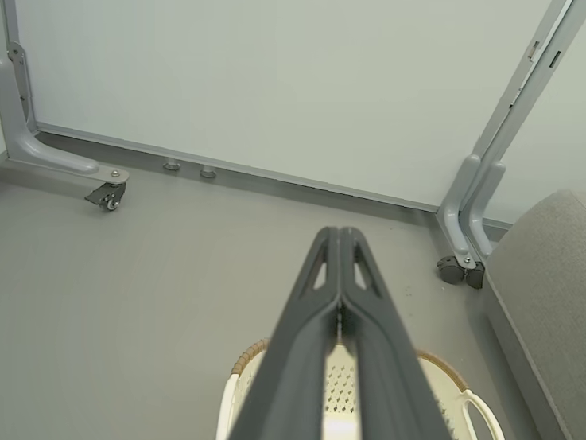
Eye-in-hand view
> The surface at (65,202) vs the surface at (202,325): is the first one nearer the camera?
No.
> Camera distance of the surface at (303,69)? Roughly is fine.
773 mm.
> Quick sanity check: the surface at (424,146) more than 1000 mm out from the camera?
No.
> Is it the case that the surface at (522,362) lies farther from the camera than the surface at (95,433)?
Yes.
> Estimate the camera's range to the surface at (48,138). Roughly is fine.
882 mm.
